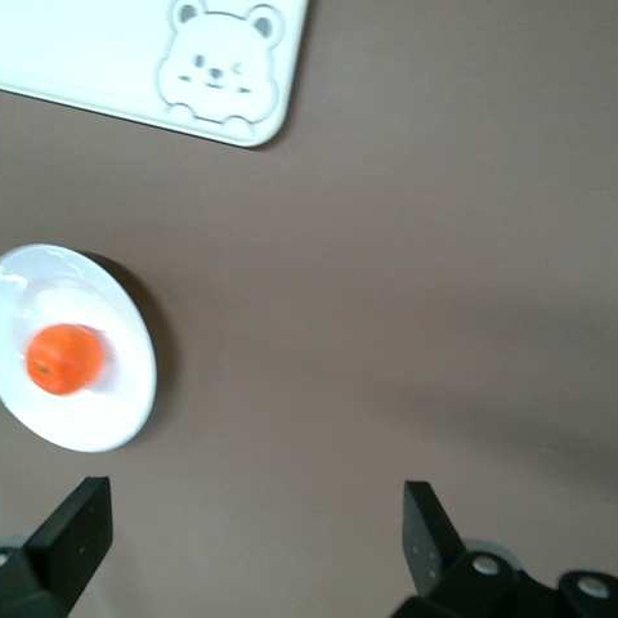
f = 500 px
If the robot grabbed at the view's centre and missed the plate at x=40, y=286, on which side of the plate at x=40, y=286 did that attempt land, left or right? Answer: right
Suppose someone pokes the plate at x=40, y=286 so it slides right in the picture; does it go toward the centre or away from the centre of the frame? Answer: toward the centre
